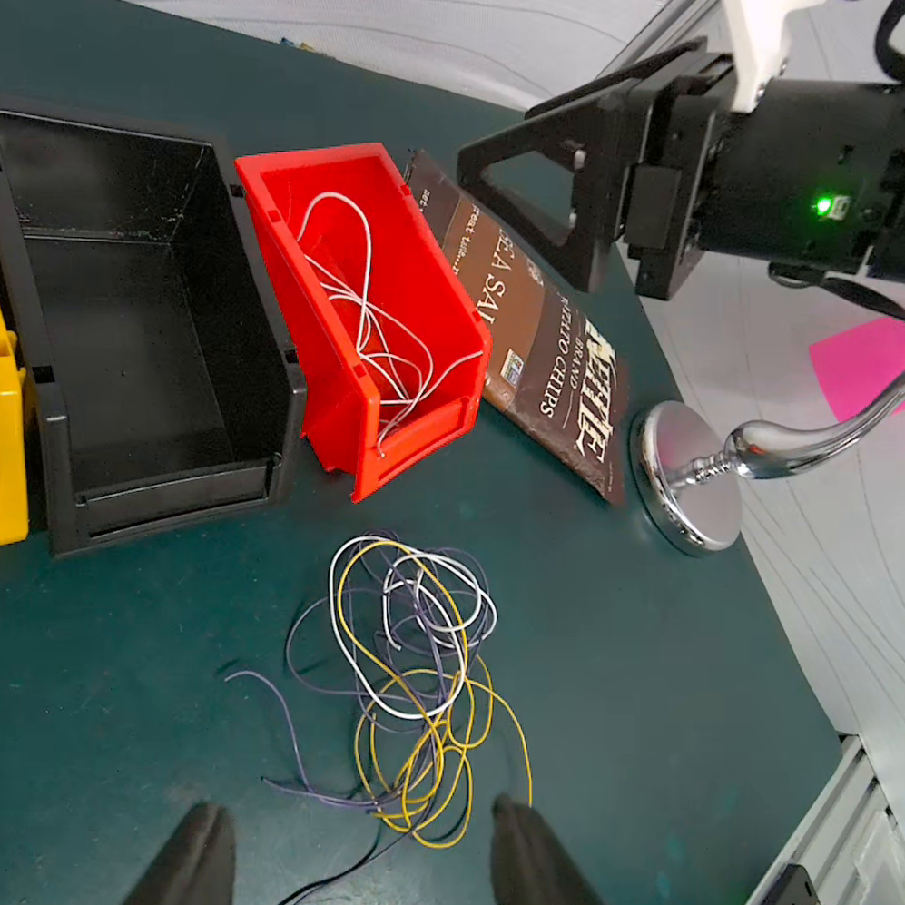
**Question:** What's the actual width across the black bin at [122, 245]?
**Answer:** about 11.9 centimeters

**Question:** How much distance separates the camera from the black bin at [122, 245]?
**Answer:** about 35.0 centimeters

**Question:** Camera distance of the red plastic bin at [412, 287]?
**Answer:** about 39.2 centimeters

